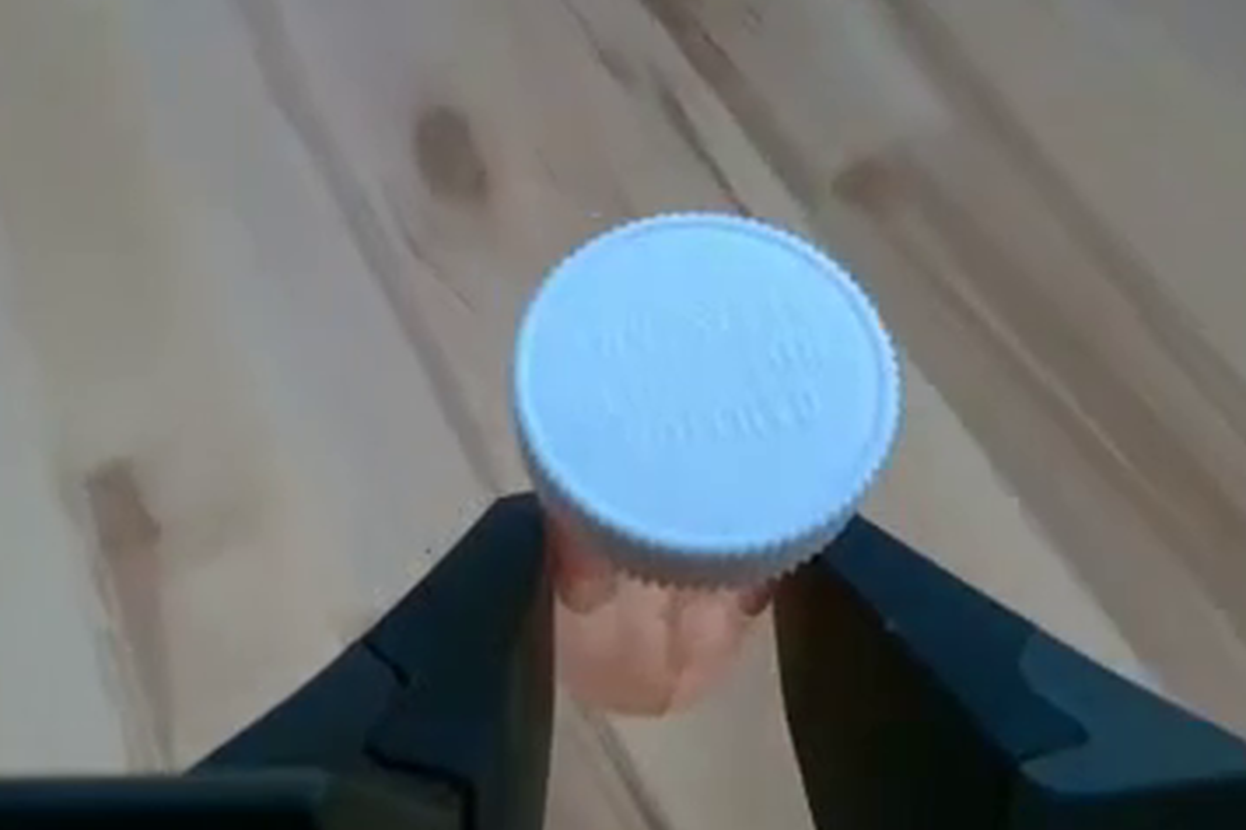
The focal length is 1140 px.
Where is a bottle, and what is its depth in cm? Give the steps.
Position in the image: (701, 355)
Opposite edges: (537, 486), (893, 426)
Span in the image = √((893 - 537)² + (486 - 426)²) = 361 px
Real span ≈ 2.3 cm
Distance = focal length × real span / span in the image = 1140 × 2.3 / 361 = 7.3 cm
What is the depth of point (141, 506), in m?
0.26
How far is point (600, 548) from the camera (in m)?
0.07
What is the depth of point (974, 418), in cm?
23.3
